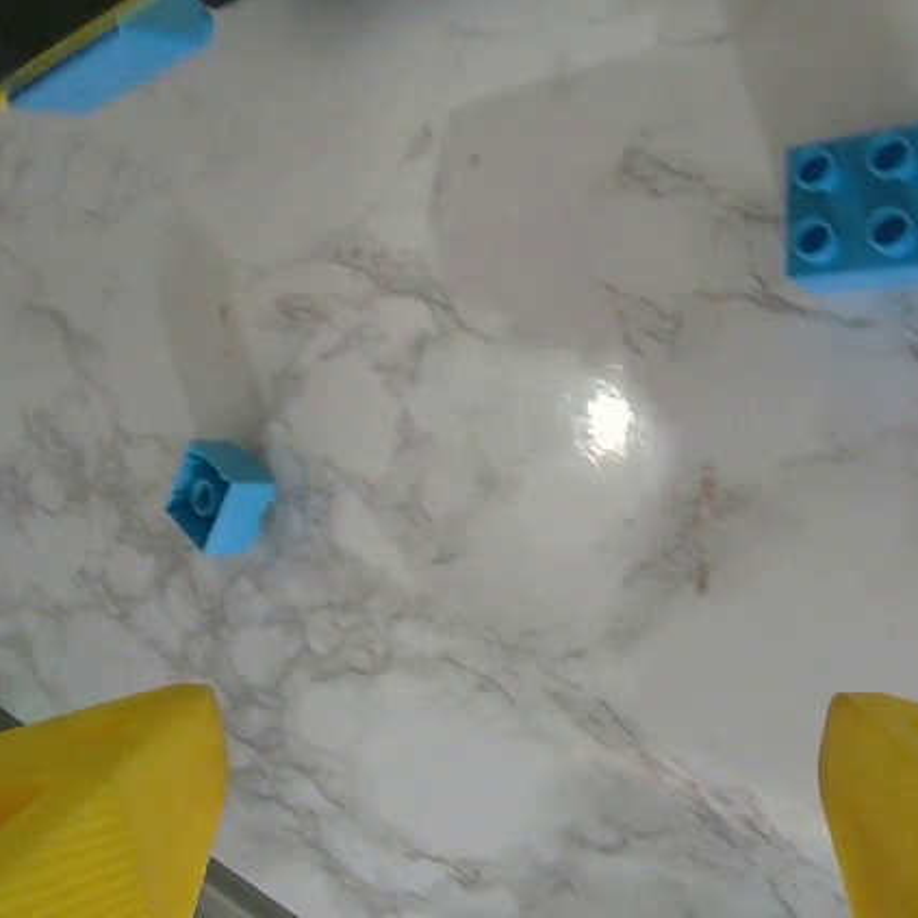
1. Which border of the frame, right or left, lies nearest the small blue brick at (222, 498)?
Left
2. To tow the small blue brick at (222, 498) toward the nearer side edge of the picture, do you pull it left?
Yes
